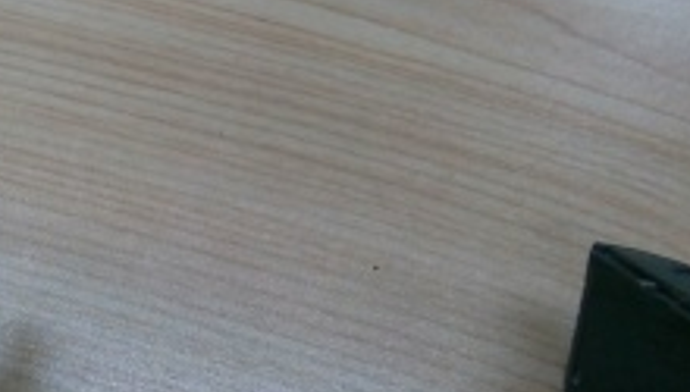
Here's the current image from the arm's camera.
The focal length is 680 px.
**Length of the straight line joining the surface at [108, 333] and the surface at [239, 381], in inches? Just the number.**
0.8

**What margin of depth does the surface at [547, 189] have over the surface at [108, 333], in inches? Just the number.**
1.0

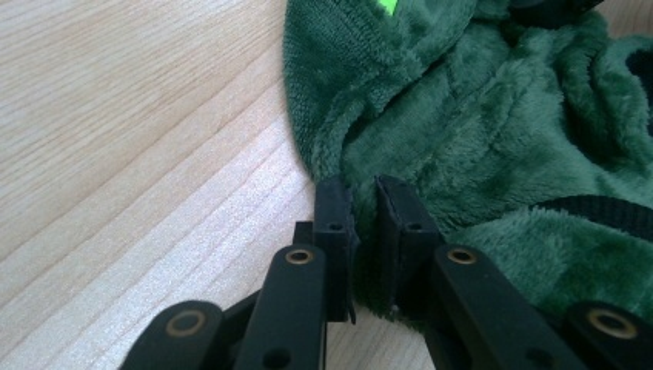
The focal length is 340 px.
**Length of the straight line joining the surface at [211, 82] and the surface at [490, 121], in inches? Just the number.**
4.0

**What margin of depth does the surface at [442, 42] have over the surface at [159, 285], in inches? Just the number.**
1.0

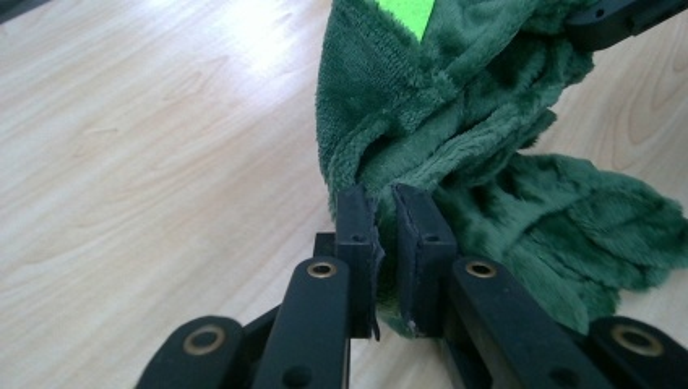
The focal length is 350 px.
**Length of the straight line joining the surface at [68, 60] and the surface at [15, 120], in inches? Just the number.**
2.5

